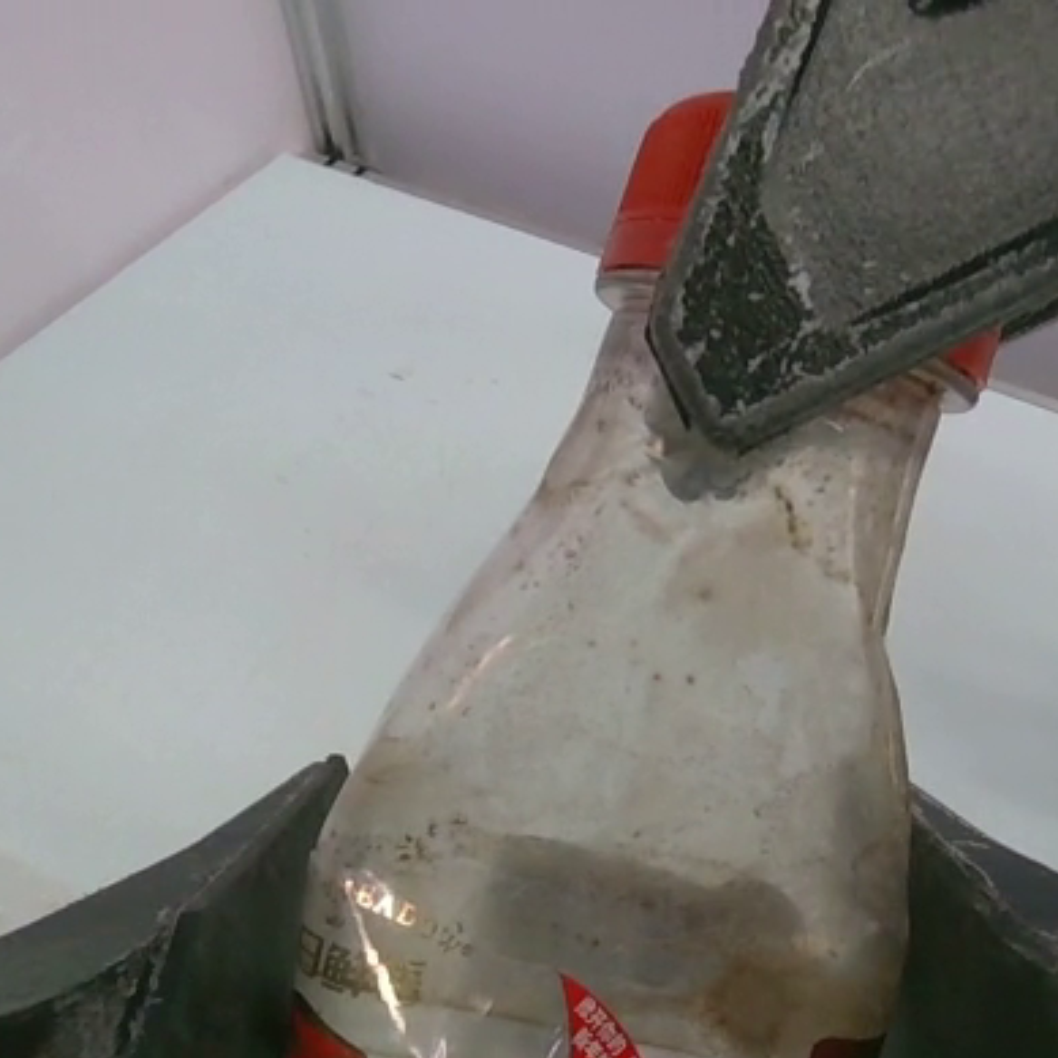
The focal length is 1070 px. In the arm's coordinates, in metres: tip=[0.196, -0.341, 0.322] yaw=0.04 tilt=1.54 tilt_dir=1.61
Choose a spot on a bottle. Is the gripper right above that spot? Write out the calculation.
Bottle: at (605, 931)
Spot straight below the gripper: (591, 786)
Offset right in the image ≈ 0.003 m
Offset up in the image ≈ -0.036 m
Image right, in the arm's axes = (cos(yaw), sin(yaw)) = (cos(0.04), sin(0.04)) = (0.999, 0.040)
Image up, in the arm's axes = (-sin(yaw), cos(yaw)) = (-0.040, 0.999)
Move = offset right * image right + offset up * image up = 0.003 * (0.999, 0.040) + (-0.036) * (-0.040, 0.999) = (0.004, -0.036) m
Goal = tip + move = (0.196, -0.341) + (0.004, -0.036) = (0.200, -0.377) m
Length of the move = sqrt(0.004^2 + (-0.036)^2) = 0.036 m
Lined up (within 0.02 m)? 0.036 >= 0.02, so no
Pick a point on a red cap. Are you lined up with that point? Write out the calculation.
Red cap: at (678, 148)
Spot straight below the gripper: (591, 786)
Offset right in the image ≈ 0.010 m
Offset up in the image ≈ 0.025 m
Image right, in the arm's axes = (cos(yaw), sin(yaw)) = (cos(0.04), sin(0.04)) = (0.999, 0.040)
Image up, in the arm's axes = (-sin(yaw), cos(yaw)) = (-0.040, 0.999)
Move = offset right * image right + offset up * image up = 0.010 * (0.999, 0.040) + 0.025 * (-0.040, 0.999) = (0.009, 0.025) m
Goal = tip + move = (0.196, -0.341) + (0.009, 0.025) = (0.205, -0.316) m
Length of the move = sqrt(0.009^2 + 0.025^2) = 0.027 m
Lined up (within 0.02 m)? 0.027 >= 0.02, so no
